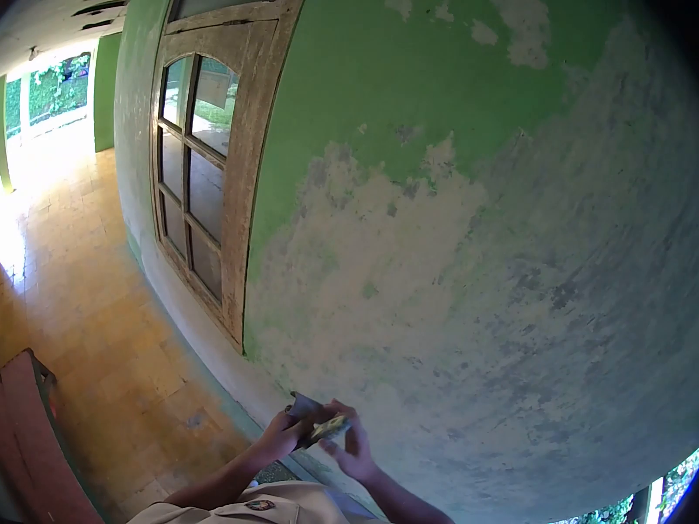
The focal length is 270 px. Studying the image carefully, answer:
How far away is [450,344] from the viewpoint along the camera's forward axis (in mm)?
386

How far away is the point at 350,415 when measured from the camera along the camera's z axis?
1.263ft

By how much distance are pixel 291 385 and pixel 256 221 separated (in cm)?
54.0

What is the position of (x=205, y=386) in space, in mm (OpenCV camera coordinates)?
(-983, 849, 1503)

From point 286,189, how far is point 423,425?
0.567 meters

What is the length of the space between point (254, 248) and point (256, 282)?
0.331 feet

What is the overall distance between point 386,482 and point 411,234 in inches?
16.48

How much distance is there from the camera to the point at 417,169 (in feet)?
1.044

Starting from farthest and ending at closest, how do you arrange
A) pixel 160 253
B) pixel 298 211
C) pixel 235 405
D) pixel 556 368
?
pixel 235 405 → pixel 160 253 → pixel 298 211 → pixel 556 368

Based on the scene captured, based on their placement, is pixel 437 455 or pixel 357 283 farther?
pixel 437 455

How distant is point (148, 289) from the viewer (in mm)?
1885

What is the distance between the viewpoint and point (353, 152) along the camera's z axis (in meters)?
0.360

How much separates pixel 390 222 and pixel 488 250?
5.57 inches

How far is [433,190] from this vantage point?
31.9 cm

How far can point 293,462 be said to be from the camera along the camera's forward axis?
130.6cm

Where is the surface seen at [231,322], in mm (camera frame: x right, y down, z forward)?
(-427, 216, 890)

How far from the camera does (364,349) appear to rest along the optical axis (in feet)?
1.678

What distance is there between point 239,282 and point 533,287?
0.699 metres

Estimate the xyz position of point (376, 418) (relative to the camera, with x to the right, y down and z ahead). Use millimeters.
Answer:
(75, 395, 597)

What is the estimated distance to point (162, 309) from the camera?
1.797 metres

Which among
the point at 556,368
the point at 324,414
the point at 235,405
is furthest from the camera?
the point at 235,405

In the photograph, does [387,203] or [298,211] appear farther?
[298,211]

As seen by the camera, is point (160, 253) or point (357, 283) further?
point (160, 253)
